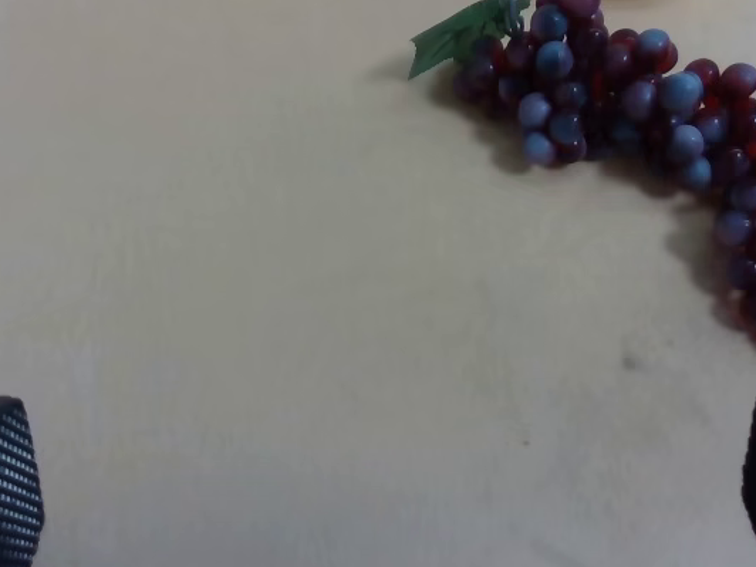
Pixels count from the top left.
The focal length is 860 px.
> What direction, left or right, puts the gripper in line with the grapes located at (647,117)?
Right
> Along the approach direction, how far is the grapes located at (647,117) past the fingertips? Report lengths in m.
Approx. 0.317 m
